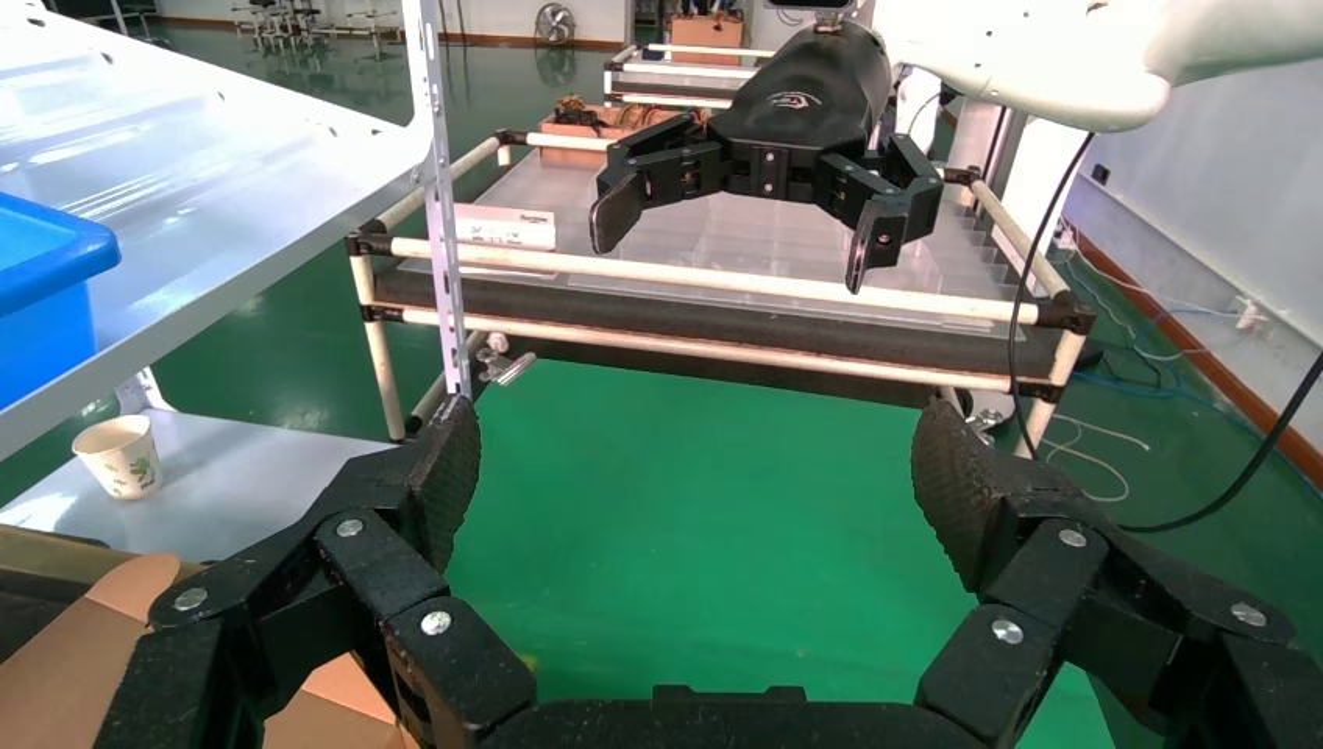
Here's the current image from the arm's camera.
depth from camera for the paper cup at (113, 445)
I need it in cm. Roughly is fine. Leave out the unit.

76

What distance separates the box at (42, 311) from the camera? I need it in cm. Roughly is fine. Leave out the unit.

30

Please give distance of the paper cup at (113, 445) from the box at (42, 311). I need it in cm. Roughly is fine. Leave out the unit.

59

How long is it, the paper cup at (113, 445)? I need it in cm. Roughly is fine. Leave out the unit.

9

